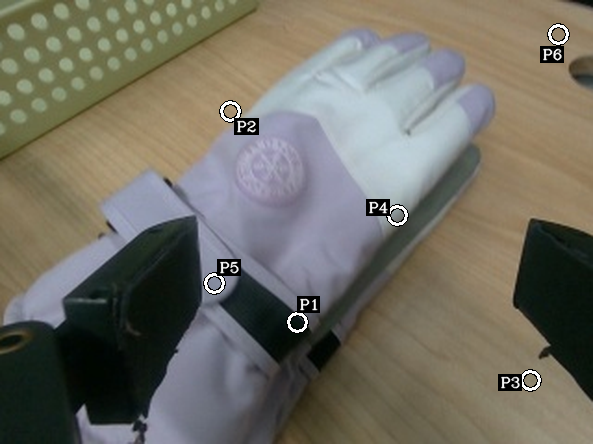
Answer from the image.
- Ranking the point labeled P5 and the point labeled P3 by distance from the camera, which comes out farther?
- The point labeled P3
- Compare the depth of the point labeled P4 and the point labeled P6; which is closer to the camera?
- The point labeled P4
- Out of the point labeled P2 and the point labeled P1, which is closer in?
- The point labeled P1
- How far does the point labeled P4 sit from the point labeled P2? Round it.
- 0.18 metres
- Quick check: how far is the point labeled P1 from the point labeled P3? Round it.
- 0.12 metres
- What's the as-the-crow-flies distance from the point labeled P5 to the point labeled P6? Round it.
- 0.36 metres
